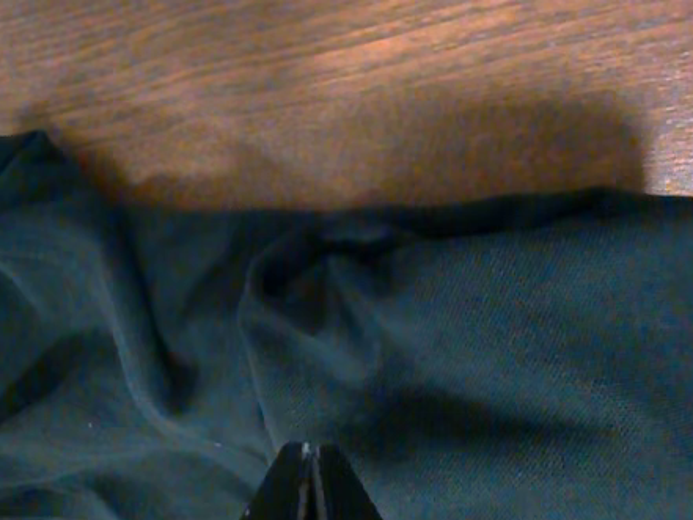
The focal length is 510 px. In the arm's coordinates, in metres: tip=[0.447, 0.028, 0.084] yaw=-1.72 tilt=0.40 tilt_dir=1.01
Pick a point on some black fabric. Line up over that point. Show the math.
Black fabric: pixel (476, 340)
Where the gripper would land: (374, 366)
Gap right in the picture ≈ 0.026 m
Gap up in the picture ≈ 0.011 m
Picture right, in the arm's axes = (cos(yaw), sin(yaw)) = (cos(-1.72), sin(-1.72)) = (-0.149, -0.989)
Picture up, in the arm's axes = (-sin(yaw), cos(yaw)) = (0.989, -0.149)
Move = gap right · picture right + gap up · picture up = 0.026 · (-0.149, -0.989) + 0.011 · (0.989, -0.149) = (0.007, -0.027) m
Target = tip + move = (0.447, 0.028) + (0.007, -0.027) = (0.454, 0.001) m
Length of the move = √(0.007² + (-0.027)²) = 0.028 m
Already lined up (within 0.02 m)? 0.028 ≥ 0.02, so no
